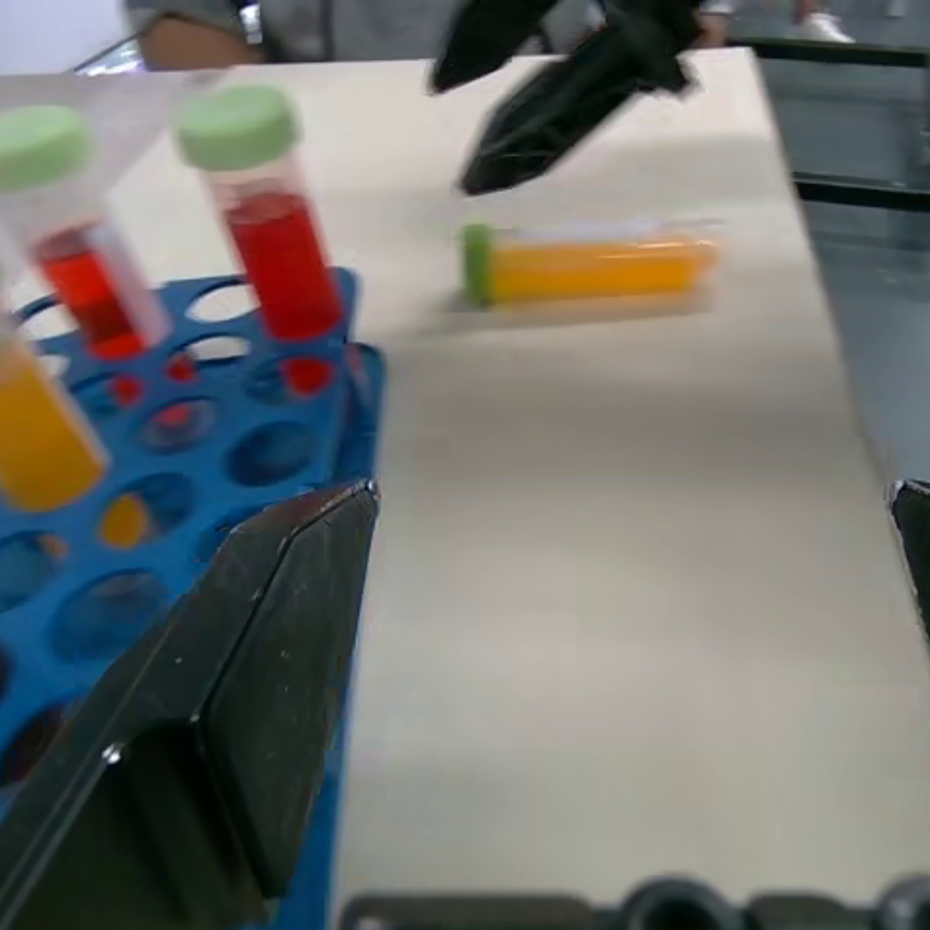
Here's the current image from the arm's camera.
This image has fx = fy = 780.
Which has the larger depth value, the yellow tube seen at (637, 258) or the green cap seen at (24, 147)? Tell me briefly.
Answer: Probably the yellow tube.
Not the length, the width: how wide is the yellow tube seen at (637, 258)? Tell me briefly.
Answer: Somewhere near 3.0 cm.
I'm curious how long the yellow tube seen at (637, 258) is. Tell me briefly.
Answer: Maybe 10.9 cm.
